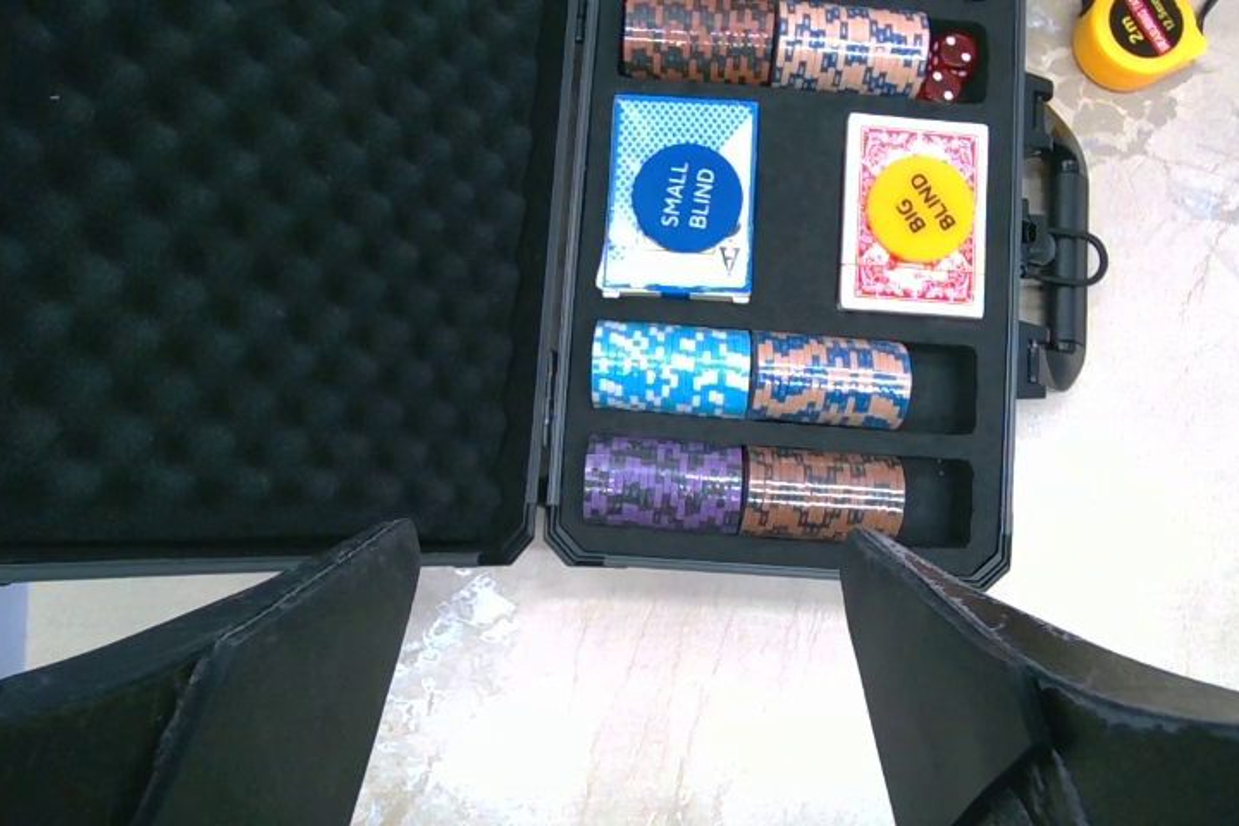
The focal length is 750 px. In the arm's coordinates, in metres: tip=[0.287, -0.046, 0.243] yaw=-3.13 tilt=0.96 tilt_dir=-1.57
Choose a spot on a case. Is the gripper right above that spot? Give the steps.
Case: at (267, 305)
Spot straight below the gripper: (638, 521)
Error right in the image: about -0.133 m
Error up in the image: about 0.077 m
Image right, in the arm's axes = (cos(yaw), sin(yaw)) = (cos(-3.13), sin(-3.13)) = (-1.000, -0.012)
Image up, in the arm's axes = (-sin(yaw), cos(yaw)) = (0.012, -1.000)
Move = error right * image right + error up * image up = -0.133 * (-1.000, -0.012) + 0.077 * (0.012, -1.000) = (0.134, -0.075) m
Target = tip + move = (0.287, -0.046) + (0.134, -0.075) = (0.421, -0.121) m
Length of the move = sqrt(0.134^2 + (-0.075)^2) = 0.154 m
Lined up (within 0.02 m)? 0.154 >= 0.02, so no
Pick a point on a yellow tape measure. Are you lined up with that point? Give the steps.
Yellow tape measure: at (1140, 38)
Spot straight below the gripper: (638, 521)
Error right in the image: about 0.262 m
Error up in the image: about 0.253 m
Image right, in the arm's axes = (cos(yaw), sin(yaw)) = (cos(-3.13), sin(-3.13)) = (-1.000, -0.012)
Image up, in the arm's axes = (-sin(yaw), cos(yaw)) = (0.012, -1.000)
Move = error right * image right + error up * image up = 0.262 * (-1.000, -0.012) + 0.253 * (0.012, -1.000) = (-0.259, -0.256) m
Target = tip + move = (0.287, -0.046) + (-0.259, -0.256) = (0.028, -0.302) m
Length of the move = sqrt((-0.259)^2 + (-0.256)^2) = 0.364 m
Lined up (within 0.02 m)? 0.364 >= 0.02, so no
